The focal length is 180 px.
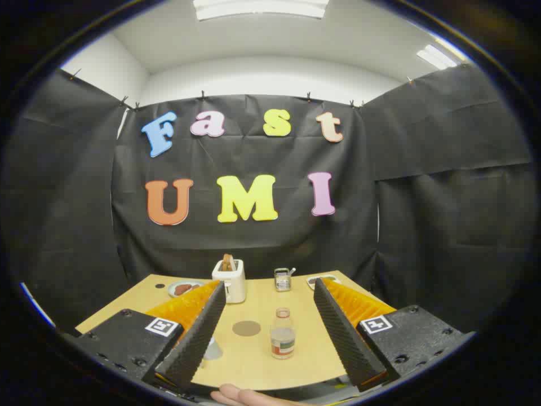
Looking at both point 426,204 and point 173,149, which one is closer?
point 426,204

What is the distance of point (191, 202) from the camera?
3.314 feet

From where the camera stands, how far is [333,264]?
1061mm

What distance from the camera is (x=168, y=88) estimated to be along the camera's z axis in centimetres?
113.6

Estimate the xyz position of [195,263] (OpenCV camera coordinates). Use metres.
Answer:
(-0.434, 0.401, 0.958)

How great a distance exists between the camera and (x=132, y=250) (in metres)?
0.928

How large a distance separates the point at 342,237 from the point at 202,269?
0.879 m

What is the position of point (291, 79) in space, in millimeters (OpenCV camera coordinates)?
(180, -1212, 1225)

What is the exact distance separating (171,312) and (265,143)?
1.159m

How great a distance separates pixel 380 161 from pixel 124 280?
78.10 inches

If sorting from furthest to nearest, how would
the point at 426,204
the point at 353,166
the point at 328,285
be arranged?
1. the point at 353,166
2. the point at 426,204
3. the point at 328,285

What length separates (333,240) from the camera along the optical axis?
42.34 inches

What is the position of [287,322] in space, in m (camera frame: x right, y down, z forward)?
(0.037, 0.291, 0.315)

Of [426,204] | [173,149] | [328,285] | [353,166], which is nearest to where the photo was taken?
[328,285]

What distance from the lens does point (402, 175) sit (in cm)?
91.5

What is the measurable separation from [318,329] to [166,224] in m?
0.992

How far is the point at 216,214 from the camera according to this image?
1016 millimetres

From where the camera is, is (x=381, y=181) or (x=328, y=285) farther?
(x=381, y=181)

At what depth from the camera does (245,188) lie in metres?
1.064

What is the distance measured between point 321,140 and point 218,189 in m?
0.766

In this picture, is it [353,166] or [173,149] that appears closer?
[173,149]

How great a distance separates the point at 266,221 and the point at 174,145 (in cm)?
82.3

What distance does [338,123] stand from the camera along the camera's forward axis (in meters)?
1.193
